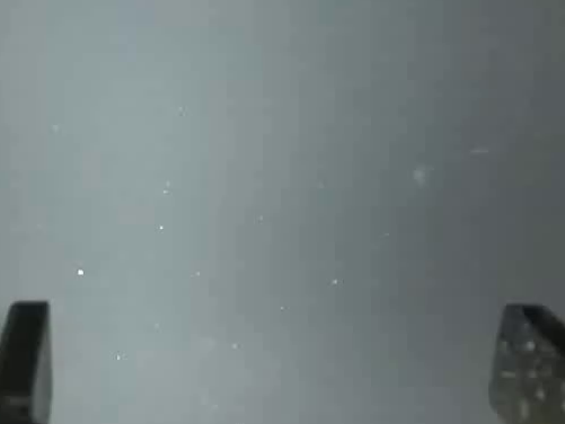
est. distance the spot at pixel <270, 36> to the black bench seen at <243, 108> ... 4.0 cm
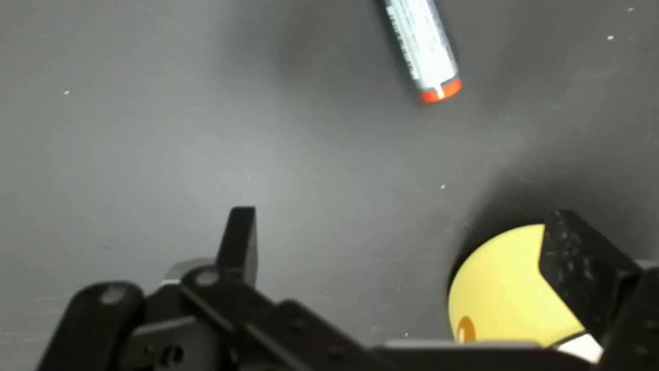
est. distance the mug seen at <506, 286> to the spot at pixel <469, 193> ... 4.7 cm
